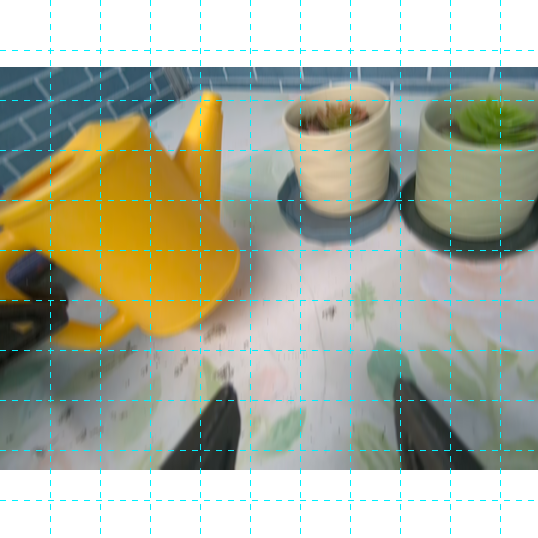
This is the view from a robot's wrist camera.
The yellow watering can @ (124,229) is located 13.6cm from the end effector's fingertips.
